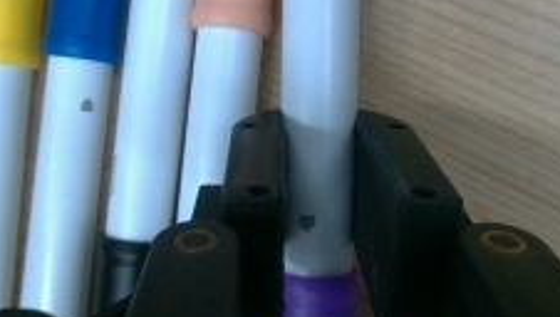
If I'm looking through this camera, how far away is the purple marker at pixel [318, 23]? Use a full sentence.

Looking through the camera, the purple marker at pixel [318, 23] is about 0.088 metres away.

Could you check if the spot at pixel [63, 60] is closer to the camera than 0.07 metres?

Nope.

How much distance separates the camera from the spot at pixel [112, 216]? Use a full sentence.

The z-distance from the camera to the spot at pixel [112, 216] is 0.118 metres.

